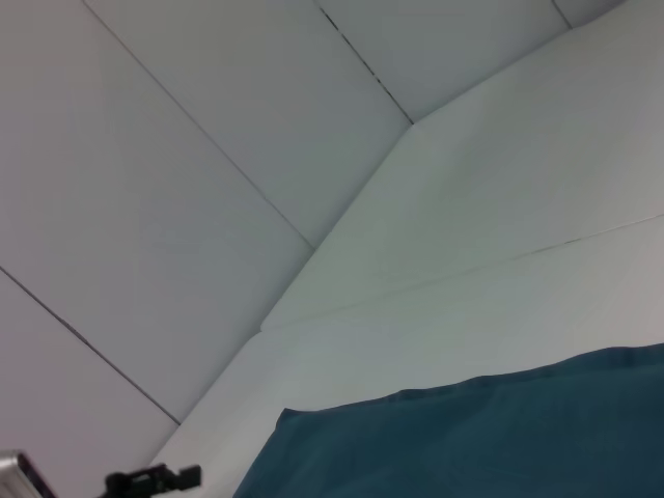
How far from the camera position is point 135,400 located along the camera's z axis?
3.075 feet

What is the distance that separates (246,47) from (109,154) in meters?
0.337

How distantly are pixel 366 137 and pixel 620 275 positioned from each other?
85.7 cm

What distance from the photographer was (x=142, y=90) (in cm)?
103.3

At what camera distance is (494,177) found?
0.787m

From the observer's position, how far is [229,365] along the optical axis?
3.290 feet

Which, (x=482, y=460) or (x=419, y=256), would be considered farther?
(x=419, y=256)

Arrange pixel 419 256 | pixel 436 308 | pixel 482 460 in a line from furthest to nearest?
pixel 419 256 > pixel 436 308 > pixel 482 460

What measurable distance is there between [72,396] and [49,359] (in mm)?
61

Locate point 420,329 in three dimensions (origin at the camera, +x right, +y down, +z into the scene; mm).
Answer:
(81, 76, 616)

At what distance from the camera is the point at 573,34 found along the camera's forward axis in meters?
1.015

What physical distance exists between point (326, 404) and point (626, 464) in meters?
0.357

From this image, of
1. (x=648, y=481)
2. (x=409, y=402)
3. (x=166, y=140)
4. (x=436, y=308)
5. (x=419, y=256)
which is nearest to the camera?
(x=648, y=481)

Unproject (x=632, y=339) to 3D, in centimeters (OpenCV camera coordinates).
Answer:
(18.7, 5.6, 40.3)

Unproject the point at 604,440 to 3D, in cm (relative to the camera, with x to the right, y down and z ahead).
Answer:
(14.5, 10.3, 34.5)

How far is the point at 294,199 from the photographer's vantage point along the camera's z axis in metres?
1.149

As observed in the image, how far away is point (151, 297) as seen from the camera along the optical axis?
979 mm

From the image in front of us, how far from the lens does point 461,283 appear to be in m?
0.631

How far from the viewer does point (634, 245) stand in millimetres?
478

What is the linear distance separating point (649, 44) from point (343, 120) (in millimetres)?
606

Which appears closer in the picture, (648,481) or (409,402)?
(648,481)

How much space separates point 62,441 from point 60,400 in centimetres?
5.5

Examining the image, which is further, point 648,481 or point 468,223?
point 468,223
